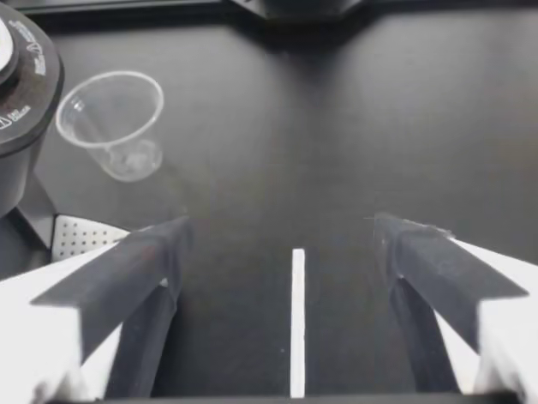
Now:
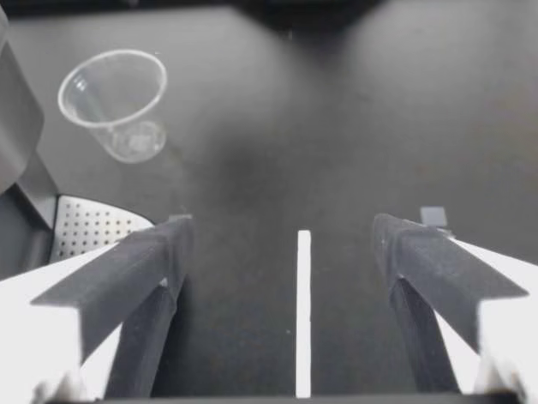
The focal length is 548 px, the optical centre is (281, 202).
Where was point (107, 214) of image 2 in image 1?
[104, 233]
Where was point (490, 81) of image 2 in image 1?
[481, 97]
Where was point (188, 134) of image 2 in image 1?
[184, 152]
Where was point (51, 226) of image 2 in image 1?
[49, 246]
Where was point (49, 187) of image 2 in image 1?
[47, 207]
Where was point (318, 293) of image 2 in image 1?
[312, 309]
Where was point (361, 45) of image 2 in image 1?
[354, 63]
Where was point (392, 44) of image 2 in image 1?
[385, 61]
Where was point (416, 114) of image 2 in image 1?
[409, 130]
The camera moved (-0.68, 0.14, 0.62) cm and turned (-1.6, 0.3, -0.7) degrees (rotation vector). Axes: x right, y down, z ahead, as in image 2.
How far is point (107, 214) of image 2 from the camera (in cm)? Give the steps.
Same point in image 1: (104, 233)
Lens distortion: small
Without the rotation = (104, 233) rotated by (1.6, -0.3, 0.7) degrees = (101, 216)
Parallax in x = 101 - 107 = -6 px, too small to triangulate
Estimated depth ≈ 43.7 cm
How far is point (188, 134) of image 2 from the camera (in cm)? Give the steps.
Same point in image 1: (184, 152)
Lens distortion: small
Without the rotation = (184, 152) rotated by (1.6, -0.3, 0.7) degrees = (181, 135)
Parallax in x = 181 - 188 = -7 px, too small to triangulate
Estimated depth ≈ 51.6 cm
